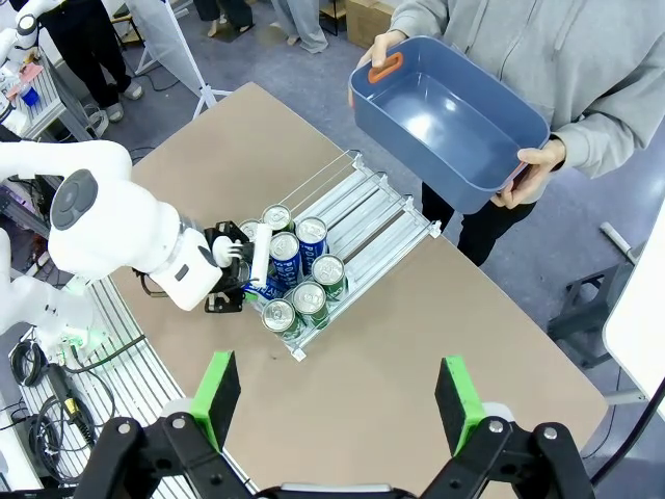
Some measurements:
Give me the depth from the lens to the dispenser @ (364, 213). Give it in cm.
76.3 centimetres
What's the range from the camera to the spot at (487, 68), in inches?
21.2 inches
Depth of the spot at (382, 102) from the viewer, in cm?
61.0 centimetres
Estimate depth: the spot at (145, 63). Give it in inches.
90.1 inches
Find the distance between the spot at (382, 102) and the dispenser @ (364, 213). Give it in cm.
23.7 centimetres
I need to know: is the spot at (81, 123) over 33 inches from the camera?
Yes
